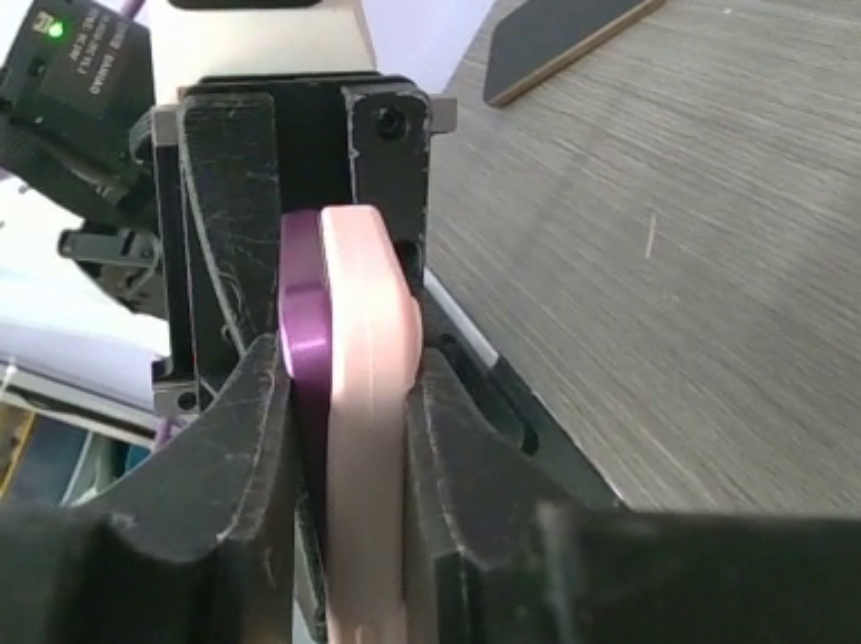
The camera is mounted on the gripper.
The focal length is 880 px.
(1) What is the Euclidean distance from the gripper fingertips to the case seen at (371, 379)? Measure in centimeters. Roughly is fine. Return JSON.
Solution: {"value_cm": 3}
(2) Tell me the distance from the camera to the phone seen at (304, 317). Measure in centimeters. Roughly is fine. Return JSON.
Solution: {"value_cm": 12}
